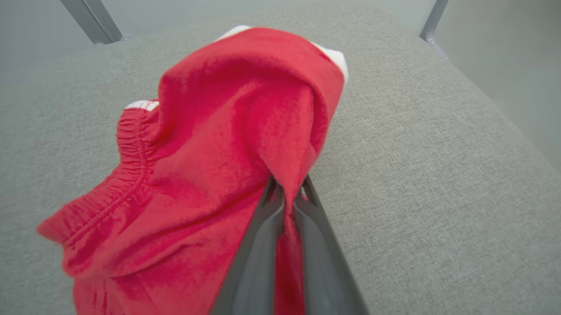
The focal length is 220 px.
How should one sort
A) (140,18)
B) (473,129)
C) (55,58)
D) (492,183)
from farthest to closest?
(140,18) > (55,58) > (473,129) > (492,183)

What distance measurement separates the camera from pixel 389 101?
21.4cm

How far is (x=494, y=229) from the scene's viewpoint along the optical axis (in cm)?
15.6

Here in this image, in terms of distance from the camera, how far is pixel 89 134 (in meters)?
0.189

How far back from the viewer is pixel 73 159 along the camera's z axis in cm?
17.6

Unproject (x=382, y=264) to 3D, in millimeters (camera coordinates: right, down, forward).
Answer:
(68, 72, 141)

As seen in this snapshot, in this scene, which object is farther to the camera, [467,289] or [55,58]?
[55,58]

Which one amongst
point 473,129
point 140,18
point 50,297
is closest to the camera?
point 50,297

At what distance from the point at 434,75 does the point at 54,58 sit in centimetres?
47.0

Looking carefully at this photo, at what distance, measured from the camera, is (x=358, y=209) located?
0.158m

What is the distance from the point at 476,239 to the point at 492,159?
0.080 m

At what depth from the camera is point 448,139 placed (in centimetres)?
19.3

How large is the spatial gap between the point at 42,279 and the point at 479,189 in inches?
12.80

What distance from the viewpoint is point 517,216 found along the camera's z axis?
0.161 meters

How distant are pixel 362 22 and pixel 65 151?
0.374 meters

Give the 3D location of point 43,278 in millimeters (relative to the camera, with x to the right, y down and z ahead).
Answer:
(-156, 81, 132)

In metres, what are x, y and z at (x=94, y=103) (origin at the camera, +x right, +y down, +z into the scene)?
(-0.186, -0.053, 0.210)

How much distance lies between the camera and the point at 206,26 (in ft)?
0.960

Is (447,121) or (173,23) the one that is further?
(173,23)

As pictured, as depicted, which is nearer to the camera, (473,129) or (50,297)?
(50,297)

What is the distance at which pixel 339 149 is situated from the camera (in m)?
0.183

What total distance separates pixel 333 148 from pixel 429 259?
4.05 inches
